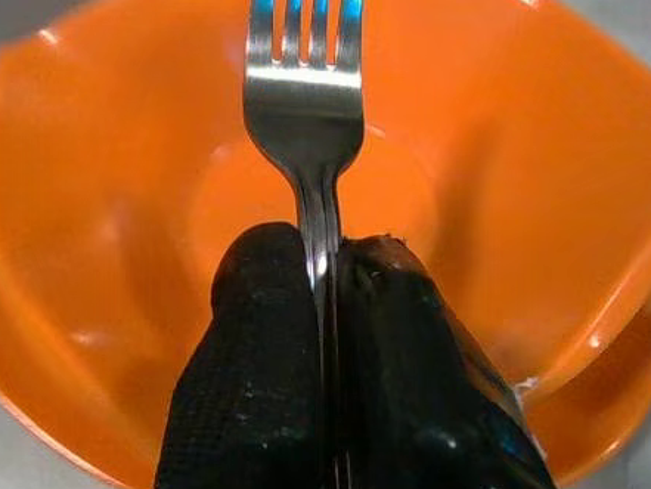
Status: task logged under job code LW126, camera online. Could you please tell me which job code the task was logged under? The task was logged under job code LW126.
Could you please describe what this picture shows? Two black gripper fingers hold a silver fork above a shiny orange bowl.
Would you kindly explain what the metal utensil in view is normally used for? It is normally used for picking up and eating food.
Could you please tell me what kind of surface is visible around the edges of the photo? A plain grey surface
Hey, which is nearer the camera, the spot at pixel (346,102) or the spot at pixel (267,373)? It looks like the spot at pixel (267,373) is nearer.
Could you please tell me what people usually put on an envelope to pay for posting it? A postage stamp
